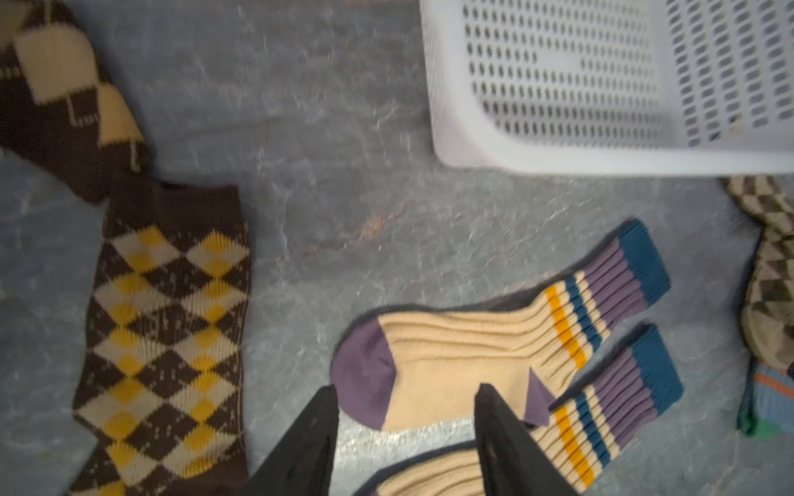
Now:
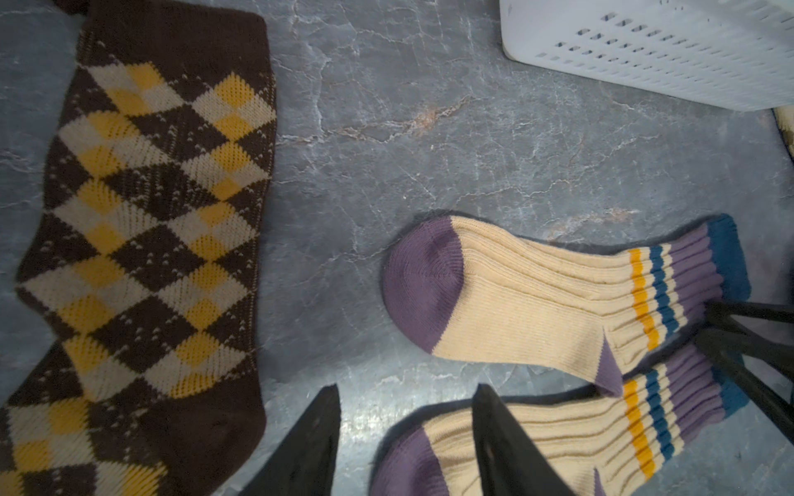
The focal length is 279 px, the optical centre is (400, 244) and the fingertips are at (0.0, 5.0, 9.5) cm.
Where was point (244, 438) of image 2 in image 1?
out of view
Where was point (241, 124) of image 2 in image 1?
[223, 264]
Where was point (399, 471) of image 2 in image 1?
out of view
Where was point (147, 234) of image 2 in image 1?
[158, 358]
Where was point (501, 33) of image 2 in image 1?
[434, 145]
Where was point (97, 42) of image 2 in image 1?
[116, 220]
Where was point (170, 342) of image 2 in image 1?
[179, 435]
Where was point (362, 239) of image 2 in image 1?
[324, 333]
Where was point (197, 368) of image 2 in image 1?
[200, 452]
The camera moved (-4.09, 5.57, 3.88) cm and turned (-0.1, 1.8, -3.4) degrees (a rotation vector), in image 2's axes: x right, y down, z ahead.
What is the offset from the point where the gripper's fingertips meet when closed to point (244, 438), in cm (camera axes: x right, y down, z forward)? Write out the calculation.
Same point in image 1: out of view, so can't triangulate
Depth by eye ≈ 12.1 cm
Right of the camera ≈ -6.8 cm
Down from the camera ≈ 7.9 cm
Offset = (right, down, depth) − fingertips = (-6.8, 7.9, 12.1) − (0.0, 5.0, 9.5) = (-6.8, 2.9, 2.6) cm
Would the fingertips close on that exact spot? no
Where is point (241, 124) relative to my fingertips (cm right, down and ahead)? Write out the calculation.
Same point in image 1: (223, 264)
Lens distortion: small
With the camera's turn undone = (223, 264) rotated by (0.1, -1.8, 3.4) degrees = (210, 253)
Shift in y = 253 − 124 = 129 px
Pixels from centre = 253 − 244 = 9 px
Depth = (focal length × move down − pixels from centre × move ahead) / shift = (279 × 5.57 − 9 × 3.88) / 129 = (1554.03 − 34.92) / 129 = 1519.11 / 129 = 11.8 cm
Right of the camera ≈ -6.7 cm
Down from the camera ≈ -4.8 cm
Offset = (right, down, depth) − fingertips = (-6.7, -4.8, 11.8) − (0.0, 5.0, 9.5) = (-6.7, -9.8, 2.3) cm
Would the fingertips close on that exact spot? no
